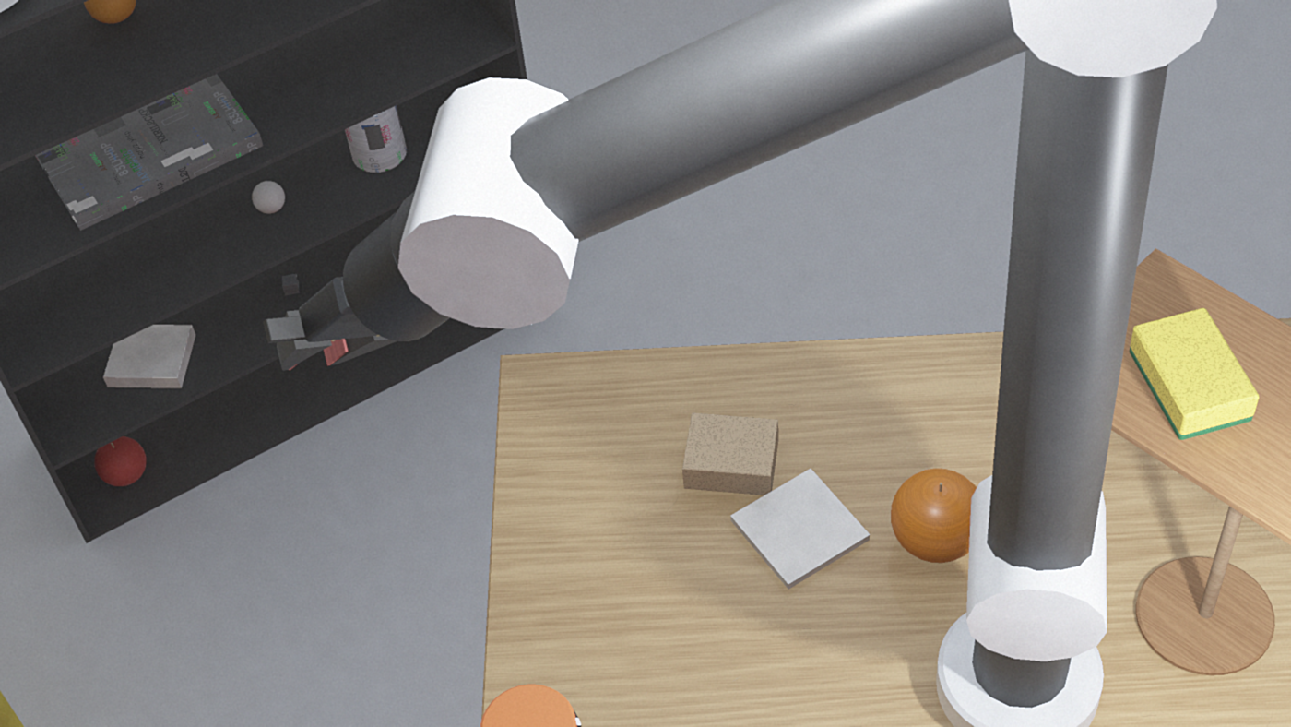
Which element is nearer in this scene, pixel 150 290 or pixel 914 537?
pixel 914 537

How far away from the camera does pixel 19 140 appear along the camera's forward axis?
224.1cm

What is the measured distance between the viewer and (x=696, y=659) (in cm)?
163.8

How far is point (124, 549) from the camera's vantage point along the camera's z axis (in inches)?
106.77

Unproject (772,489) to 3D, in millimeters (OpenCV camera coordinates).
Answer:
(112, 112, 1739)

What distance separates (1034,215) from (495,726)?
594mm

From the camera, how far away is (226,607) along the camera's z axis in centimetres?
264.1

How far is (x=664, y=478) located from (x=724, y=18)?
1.696 metres

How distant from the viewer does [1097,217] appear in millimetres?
1107

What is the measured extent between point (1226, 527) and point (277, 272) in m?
1.608

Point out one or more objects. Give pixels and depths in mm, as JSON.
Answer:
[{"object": "box", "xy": [730, 454], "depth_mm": 1727}]

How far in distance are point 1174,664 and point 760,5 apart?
193.2cm

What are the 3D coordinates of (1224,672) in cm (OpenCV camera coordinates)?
(46.9, 25.0, 159.0)

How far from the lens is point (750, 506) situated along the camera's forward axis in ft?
5.641

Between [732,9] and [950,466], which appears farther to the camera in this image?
[732,9]

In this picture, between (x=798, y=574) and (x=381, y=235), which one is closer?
(x=381, y=235)

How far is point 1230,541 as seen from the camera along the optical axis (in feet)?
5.017

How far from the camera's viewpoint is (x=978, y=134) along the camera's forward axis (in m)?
3.095
